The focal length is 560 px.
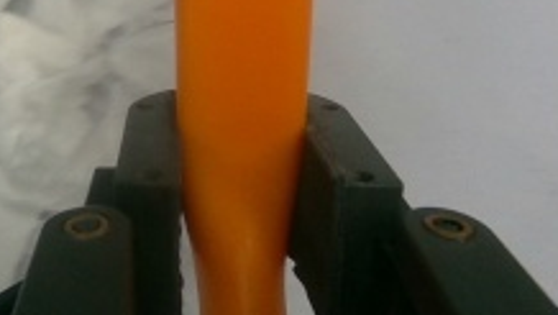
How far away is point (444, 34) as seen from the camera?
213mm

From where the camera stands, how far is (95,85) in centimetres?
18.9

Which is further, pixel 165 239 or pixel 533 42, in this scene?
pixel 533 42

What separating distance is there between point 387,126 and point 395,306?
12.8 cm

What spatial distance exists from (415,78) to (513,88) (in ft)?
0.11

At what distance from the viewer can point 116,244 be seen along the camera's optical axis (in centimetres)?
6.7

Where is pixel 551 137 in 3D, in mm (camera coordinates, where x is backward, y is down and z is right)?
(-213, -8, 93)

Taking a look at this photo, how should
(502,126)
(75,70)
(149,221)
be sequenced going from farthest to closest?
1. (502,126)
2. (75,70)
3. (149,221)

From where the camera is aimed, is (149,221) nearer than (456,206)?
Yes

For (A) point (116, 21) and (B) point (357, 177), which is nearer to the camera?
(B) point (357, 177)

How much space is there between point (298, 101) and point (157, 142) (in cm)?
2.4

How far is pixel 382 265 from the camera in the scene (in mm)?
82

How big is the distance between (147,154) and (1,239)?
4.78 inches

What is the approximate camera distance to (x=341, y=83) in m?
0.20

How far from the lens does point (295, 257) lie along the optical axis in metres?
0.10

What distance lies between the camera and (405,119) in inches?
8.07

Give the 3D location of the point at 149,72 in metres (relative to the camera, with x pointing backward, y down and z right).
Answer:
(-0.193, -0.030, -0.046)

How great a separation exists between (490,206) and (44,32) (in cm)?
16.8

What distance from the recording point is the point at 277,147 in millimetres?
91

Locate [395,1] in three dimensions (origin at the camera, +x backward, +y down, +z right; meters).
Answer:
(-0.212, -0.058, 0.042)

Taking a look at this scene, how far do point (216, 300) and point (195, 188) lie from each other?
0.065ft

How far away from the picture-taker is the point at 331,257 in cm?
8.2

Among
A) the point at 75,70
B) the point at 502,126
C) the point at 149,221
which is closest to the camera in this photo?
the point at 149,221
